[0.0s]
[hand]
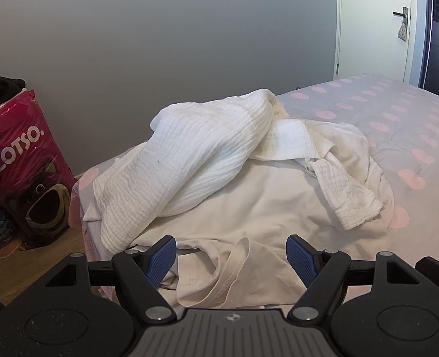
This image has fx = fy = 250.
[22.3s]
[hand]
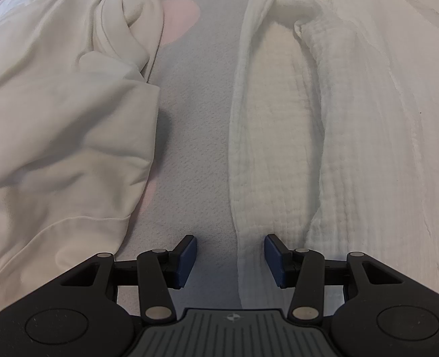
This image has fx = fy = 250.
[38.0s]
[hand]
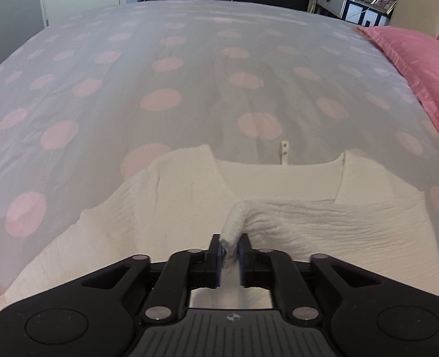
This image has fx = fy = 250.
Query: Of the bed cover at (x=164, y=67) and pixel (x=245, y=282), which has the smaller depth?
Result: That's pixel (x=245, y=282).
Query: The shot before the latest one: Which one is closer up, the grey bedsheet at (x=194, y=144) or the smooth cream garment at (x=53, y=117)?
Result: Looks like the smooth cream garment.
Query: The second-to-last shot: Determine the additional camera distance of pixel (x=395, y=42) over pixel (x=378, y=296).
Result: Just about 12 centimeters.
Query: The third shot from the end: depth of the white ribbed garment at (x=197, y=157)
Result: That's 30 centimeters.
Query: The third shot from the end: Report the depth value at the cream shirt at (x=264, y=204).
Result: I'd say 31 centimeters.
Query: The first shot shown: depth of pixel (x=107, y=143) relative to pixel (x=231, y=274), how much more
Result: Pixel (x=107, y=143) is farther by 121 centimeters.
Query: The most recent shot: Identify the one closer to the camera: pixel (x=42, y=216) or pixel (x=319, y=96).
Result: Pixel (x=42, y=216) is closer to the camera.
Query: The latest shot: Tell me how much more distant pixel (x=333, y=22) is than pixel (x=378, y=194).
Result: Around 70 centimeters deeper.
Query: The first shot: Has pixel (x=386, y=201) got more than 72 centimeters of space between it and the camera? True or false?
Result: False
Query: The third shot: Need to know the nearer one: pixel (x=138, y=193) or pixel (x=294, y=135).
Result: Pixel (x=138, y=193).
